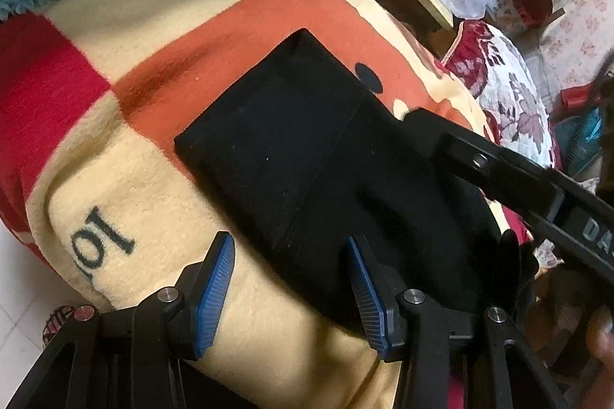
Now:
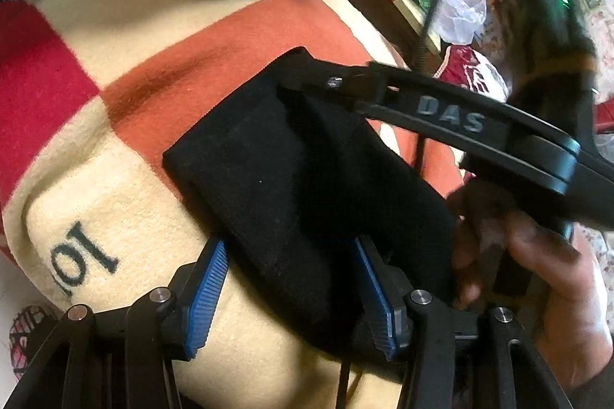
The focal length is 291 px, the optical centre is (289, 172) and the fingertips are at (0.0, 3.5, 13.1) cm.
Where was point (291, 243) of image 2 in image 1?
[300, 216]
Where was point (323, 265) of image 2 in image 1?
[332, 238]
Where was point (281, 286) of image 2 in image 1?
[292, 258]
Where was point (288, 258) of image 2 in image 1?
[297, 230]
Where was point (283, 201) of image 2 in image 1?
[291, 177]
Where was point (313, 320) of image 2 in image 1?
[326, 291]
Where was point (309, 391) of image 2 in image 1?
[329, 368]
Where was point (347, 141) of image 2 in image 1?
[354, 116]
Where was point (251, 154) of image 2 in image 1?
[258, 134]
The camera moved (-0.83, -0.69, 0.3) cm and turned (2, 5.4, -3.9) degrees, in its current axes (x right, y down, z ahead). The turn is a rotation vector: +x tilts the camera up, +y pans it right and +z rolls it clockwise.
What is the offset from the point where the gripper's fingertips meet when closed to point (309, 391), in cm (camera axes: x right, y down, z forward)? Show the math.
Match in image 1: (329, 368)
Lens distortion: large, but it mostly cancels out here
Corrected for the turn = (329, 368) rotated by (-2, -5.4, 3.9) degrees = (288, 383)
Disparity in x = 288 − 309 = -21 px
Pixels from centre = 288 − 289 = -1 px
Depth = (focal length × move right − pixels from centre × move ahead) ÷ disparity = (291 × (-0.83) − (-1) × 0.3) ÷ (-21) = (-241.53 − (-0.3)) ÷ (-21) = -241.23 ÷ (-21) = 11.5 cm
Right of the camera ≈ 1.0 cm
Down from the camera ≈ 10.9 cm
Offset = (right, down, depth) − fingertips = (1.0, 10.9, 11.5) − (0.0, 3.5, 13.1) = (1.0, 7.4, -1.6) cm
Would closing now pinch that exact spot? no
